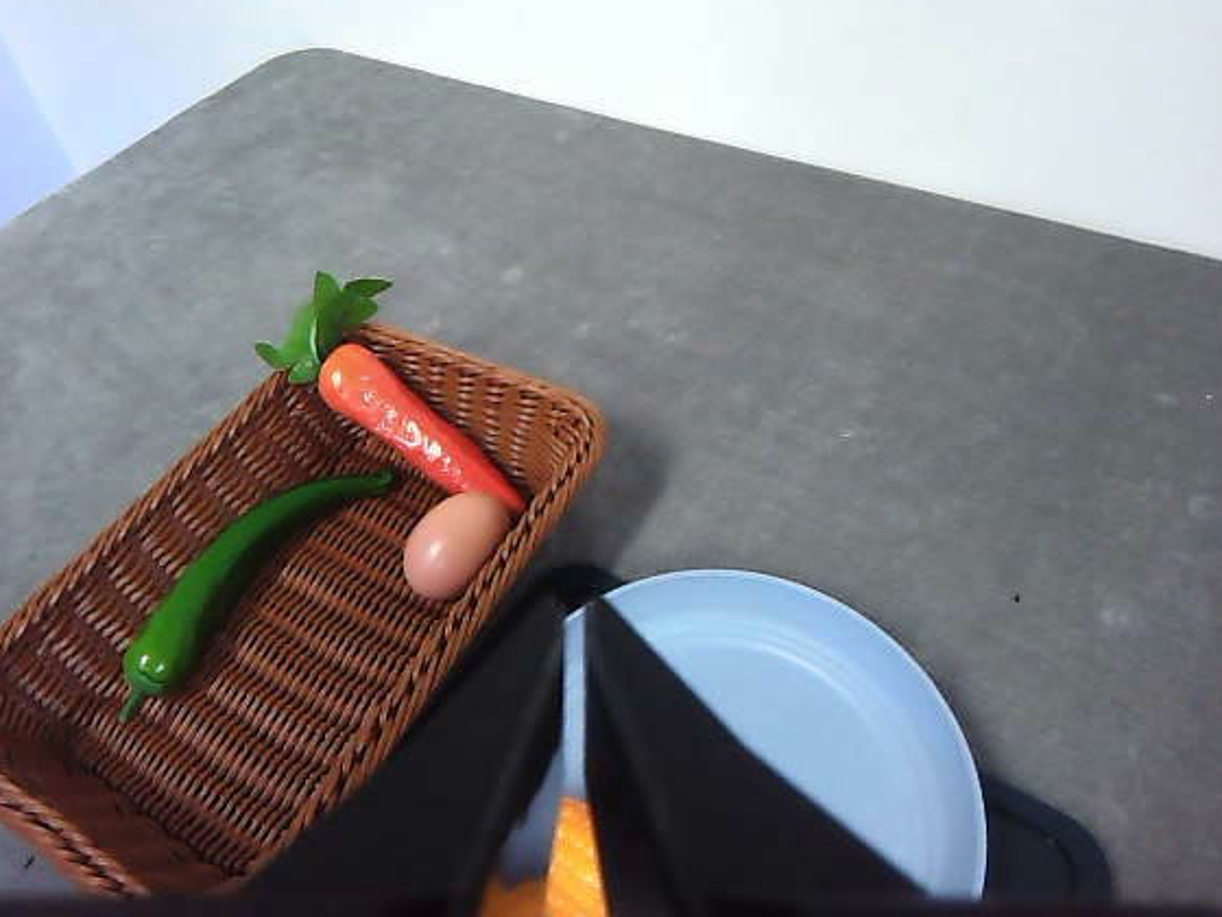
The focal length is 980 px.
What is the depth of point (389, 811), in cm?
7.4
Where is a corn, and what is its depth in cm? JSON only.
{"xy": [572, 887], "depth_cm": 36.5}
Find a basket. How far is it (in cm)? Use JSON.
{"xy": [53, 765], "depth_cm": 44.6}
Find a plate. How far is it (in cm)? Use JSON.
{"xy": [815, 723], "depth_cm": 42.6}
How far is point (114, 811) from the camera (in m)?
0.42
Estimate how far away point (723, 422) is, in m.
0.57
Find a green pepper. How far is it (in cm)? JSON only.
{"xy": [228, 577], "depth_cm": 49.0}
